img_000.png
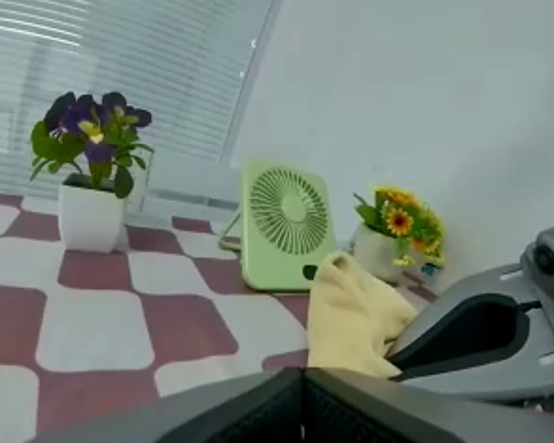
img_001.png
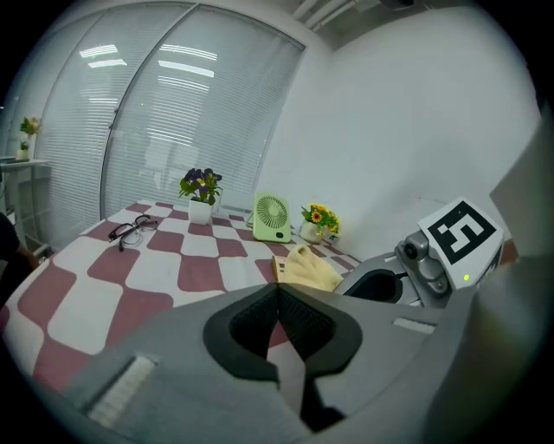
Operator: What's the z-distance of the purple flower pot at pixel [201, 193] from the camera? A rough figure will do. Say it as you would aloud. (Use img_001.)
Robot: Thirty-one centimetres
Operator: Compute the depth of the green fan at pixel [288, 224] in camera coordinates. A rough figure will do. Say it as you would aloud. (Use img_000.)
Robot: Thirty-four centimetres
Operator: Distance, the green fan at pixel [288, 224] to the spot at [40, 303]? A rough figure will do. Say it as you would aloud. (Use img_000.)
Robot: Twenty-five centimetres
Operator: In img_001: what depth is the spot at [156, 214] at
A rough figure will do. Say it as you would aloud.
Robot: Twenty-nine centimetres
